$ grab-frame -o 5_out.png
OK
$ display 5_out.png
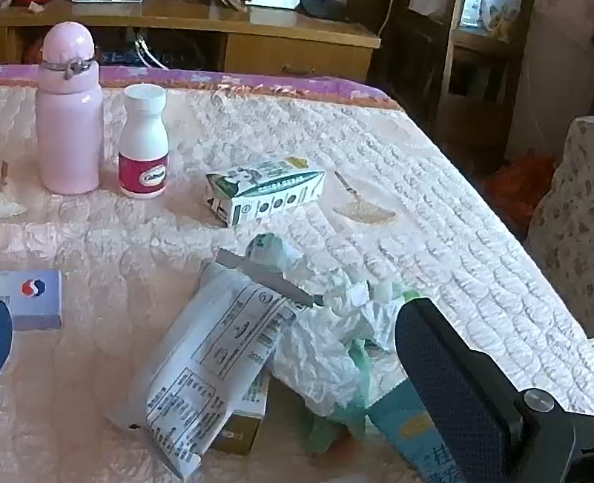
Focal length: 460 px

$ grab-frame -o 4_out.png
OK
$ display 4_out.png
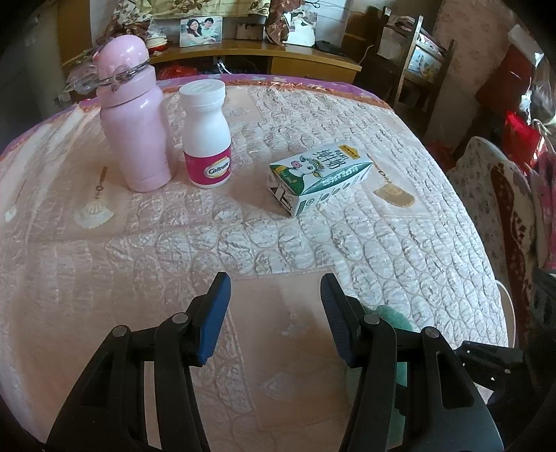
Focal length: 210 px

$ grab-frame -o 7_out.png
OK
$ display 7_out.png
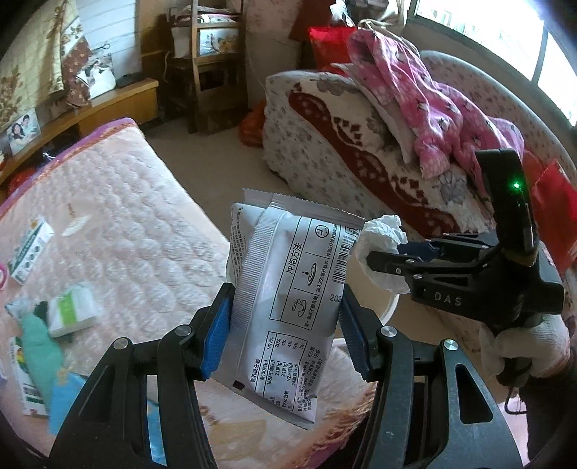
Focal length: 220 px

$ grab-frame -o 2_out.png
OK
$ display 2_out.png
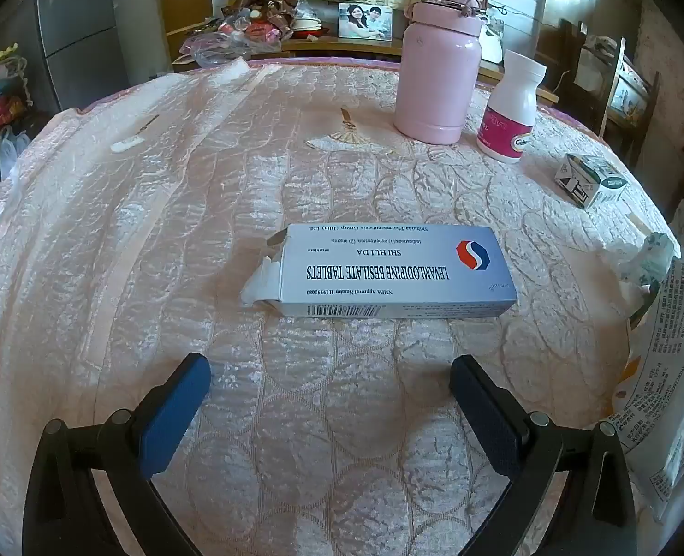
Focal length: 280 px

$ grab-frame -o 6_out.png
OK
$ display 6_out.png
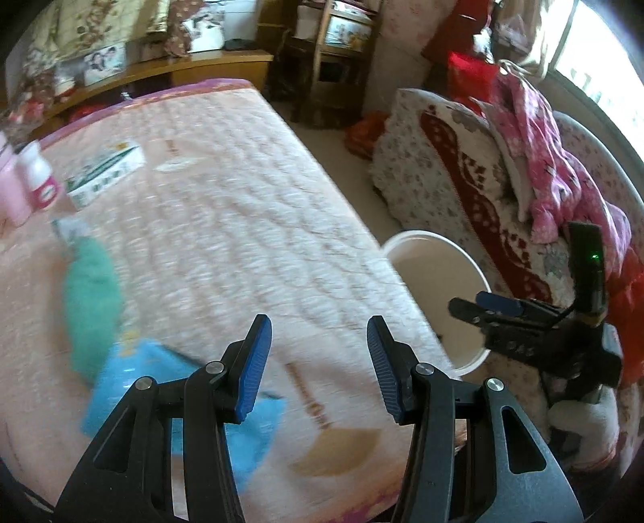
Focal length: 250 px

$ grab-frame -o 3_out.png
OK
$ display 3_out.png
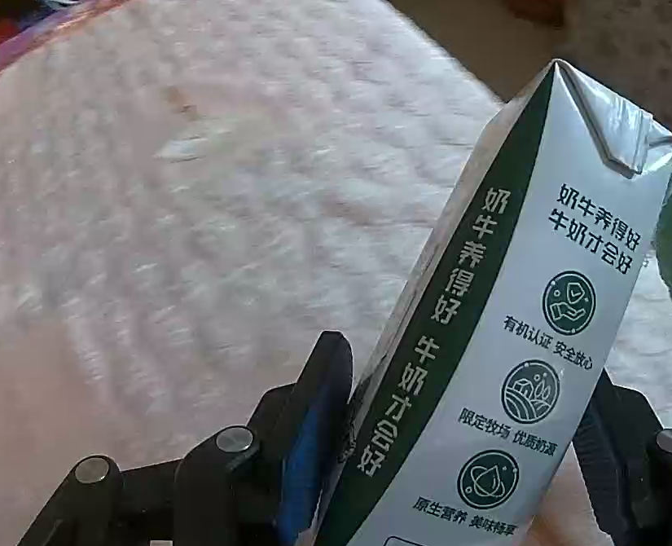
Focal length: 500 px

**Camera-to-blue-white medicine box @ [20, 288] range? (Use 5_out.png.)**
287 mm

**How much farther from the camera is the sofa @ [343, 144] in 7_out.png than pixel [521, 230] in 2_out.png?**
449 mm

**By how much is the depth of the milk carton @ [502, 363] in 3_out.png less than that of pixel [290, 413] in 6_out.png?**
83 mm

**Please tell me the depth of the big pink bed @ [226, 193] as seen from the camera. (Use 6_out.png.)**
272 mm

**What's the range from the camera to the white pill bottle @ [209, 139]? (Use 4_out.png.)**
173 mm

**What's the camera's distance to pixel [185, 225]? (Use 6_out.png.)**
236 mm

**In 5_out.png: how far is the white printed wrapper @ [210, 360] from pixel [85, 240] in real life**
202 mm

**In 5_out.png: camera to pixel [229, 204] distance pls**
408 mm

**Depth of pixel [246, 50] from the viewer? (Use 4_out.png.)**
840 mm

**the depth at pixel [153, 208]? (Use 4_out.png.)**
197 mm

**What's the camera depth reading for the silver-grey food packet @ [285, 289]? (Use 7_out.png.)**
102 mm

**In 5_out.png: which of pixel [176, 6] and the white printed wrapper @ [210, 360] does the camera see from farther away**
pixel [176, 6]

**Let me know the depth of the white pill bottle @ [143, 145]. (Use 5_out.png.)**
400 mm

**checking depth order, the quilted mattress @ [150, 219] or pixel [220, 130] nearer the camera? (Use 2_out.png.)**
the quilted mattress @ [150, 219]

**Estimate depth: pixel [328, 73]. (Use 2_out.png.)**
363 mm

